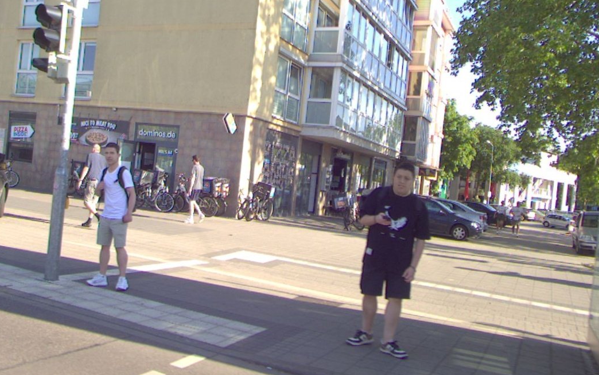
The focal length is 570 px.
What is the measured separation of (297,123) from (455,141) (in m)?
38.5

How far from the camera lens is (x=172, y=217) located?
1691cm

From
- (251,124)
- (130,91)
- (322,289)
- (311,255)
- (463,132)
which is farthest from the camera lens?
(463,132)

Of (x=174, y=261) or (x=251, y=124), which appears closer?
(x=174, y=261)

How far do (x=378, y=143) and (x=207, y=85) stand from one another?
1151cm

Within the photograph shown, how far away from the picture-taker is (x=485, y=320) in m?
7.87

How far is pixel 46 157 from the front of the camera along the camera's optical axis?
2180 centimetres

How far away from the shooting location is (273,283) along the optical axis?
867 centimetres

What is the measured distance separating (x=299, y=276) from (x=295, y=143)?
13050 millimetres

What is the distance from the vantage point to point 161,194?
17.9 metres

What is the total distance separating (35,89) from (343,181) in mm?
14859

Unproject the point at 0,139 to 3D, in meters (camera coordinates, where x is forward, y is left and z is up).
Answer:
(22.85, 12.57, 1.91)

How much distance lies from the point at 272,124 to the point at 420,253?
50.2 feet

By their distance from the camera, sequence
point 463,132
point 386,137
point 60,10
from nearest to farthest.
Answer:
point 60,10, point 386,137, point 463,132

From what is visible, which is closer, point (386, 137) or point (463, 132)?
point (386, 137)

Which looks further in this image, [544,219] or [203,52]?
[544,219]

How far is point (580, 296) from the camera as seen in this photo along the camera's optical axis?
1066 centimetres

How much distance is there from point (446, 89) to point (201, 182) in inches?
1514

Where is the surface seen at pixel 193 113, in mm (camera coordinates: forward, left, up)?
(19055, 3633, 2433)

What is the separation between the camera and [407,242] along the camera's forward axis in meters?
5.27

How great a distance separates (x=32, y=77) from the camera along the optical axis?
22339 millimetres

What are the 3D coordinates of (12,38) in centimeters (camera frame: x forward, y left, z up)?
(2257, 1190, 596)

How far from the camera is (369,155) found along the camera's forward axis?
1247 inches
